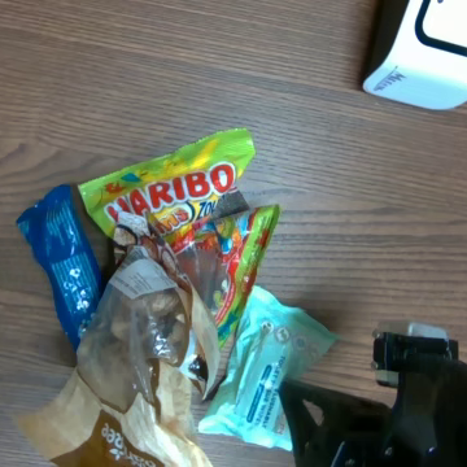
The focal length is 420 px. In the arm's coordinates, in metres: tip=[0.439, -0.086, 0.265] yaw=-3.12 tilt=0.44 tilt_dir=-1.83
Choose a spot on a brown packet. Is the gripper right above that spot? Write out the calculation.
Brown packet: at (117, 420)
Where the gripper would land: (167, 274)
Gap right in the image ≈ -0.032 m
Gap up in the image ≈ -0.095 m
Image right, in the arm's axes = (cos(yaw), sin(yaw)) = (cos(-3.12), sin(-3.12)) = (-1.000, -0.022)
Image up, in the arm's axes = (-sin(yaw), cos(yaw)) = (0.022, -1.000)
Move = gap right × image right + gap up × image up = -0.032 × (-1.000, -0.022) + (-0.095) × (0.022, -1.000) = (0.030, 0.096) m
Goal = tip + move = (0.439, -0.086) + (0.030, 0.096) = (0.469, 0.010) m
Distance to move = √(0.030² + 0.096²) = 0.101 m
Lined up (within 0.02 m)? 0.101 ≥ 0.02, so no
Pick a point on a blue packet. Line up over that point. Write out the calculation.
Blue packet: at (47, 221)
Where the gripper would land: (167, 274)
Gap right in the image ≈ -0.085 m
Gap up in the image ≈ 0.036 m
Image right, in the arm's axes = (cos(yaw), sin(yaw)) = (cos(-3.12), sin(-3.12)) = (-1.000, -0.022)
Image up, in the arm's axes = (-sin(yaw), cos(yaw)) = (0.022, -1.000)
Move = gap right × image right + gap up × image up = -0.085 × (-1.000, -0.022) + 0.036 × (0.022, -1.000) = (0.086, -0.034) m
Goal = tip + move = (0.439, -0.086) + (0.086, -0.034) = (0.525, -0.120) m
Distance to move = √(0.086² + (-0.034)²) = 0.092 m
Lined up to begin with (within 0.02 m)? 0.092 ≥ 0.02, so no
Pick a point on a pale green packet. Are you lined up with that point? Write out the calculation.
Pale green packet: at (284, 341)
Where the gripper would land: (167, 274)
Gap right in the image ≈ 0.103 m
Gap up in the image ≈ -0.063 m
Image right, in the arm's axes = (cos(yaw), sin(yaw)) = (cos(-3.12), sin(-3.12)) = (-1.000, -0.022)
Image up, in the arm's axes = (-sin(yaw), cos(yaw)) = (0.022, -1.000)
Move = gap right × image right + gap up × image up = 0.103 × (-1.000, -0.022) + (-0.063) × (0.022, -1.000) = (-0.104, 0.061) m
Goal = tip + move = (0.439, -0.086) + (-0.104, 0.061) = (0.335, -0.025) m
Distance to move = √((-0.104)² + 0.061²) = 0.121 m
Lined up (within 0.02 m)? 0.121 ≥ 0.02, so no
